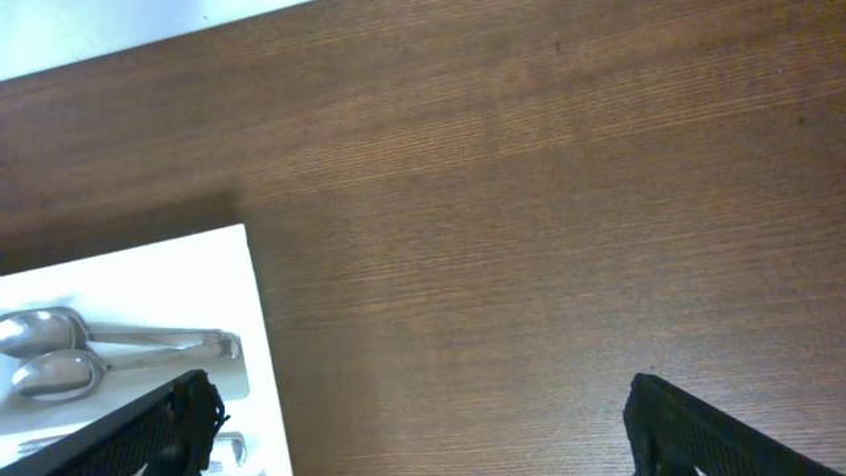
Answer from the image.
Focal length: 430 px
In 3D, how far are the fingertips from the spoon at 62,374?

From the end effector fingertips to the spoon at 62,374 it is 15 inches.

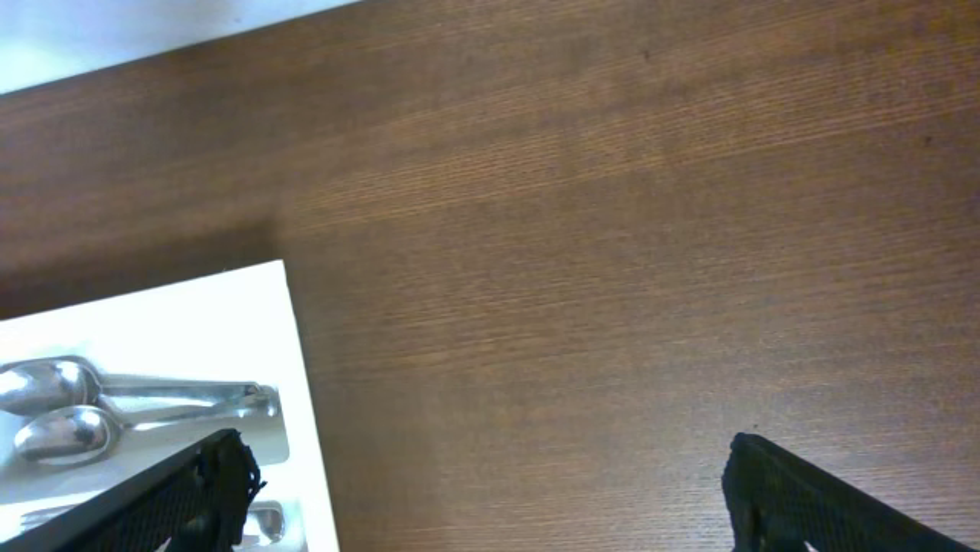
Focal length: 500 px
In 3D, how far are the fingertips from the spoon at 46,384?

From the end effector fingertips to the spoon at 46,384 it is 15 inches.

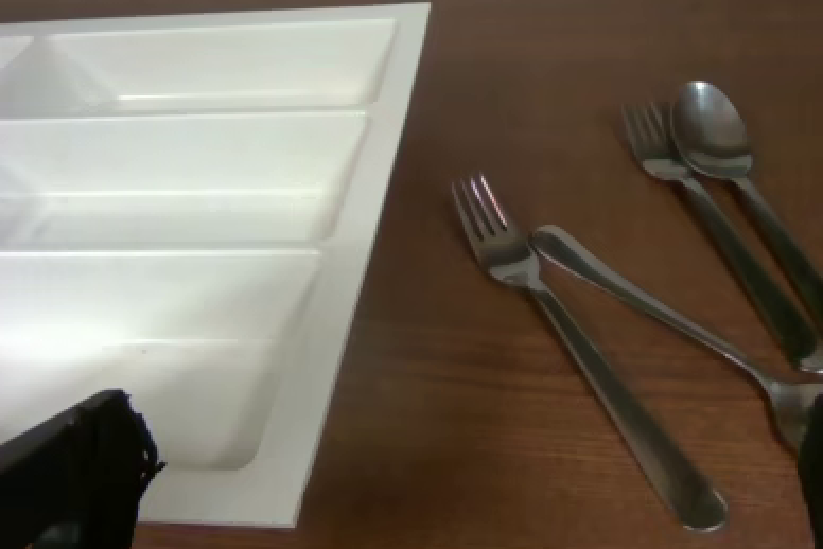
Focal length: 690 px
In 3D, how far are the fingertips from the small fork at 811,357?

From the end effector fingertips to the small fork at 811,357 it is 10 inches.

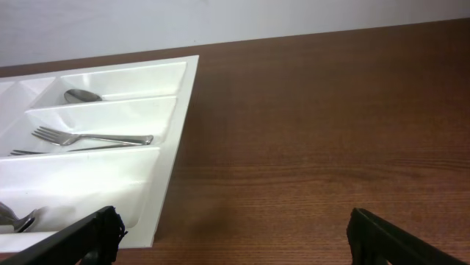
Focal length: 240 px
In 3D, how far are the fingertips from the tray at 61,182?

From the end effector fingertips to the tray it is 13 inches.

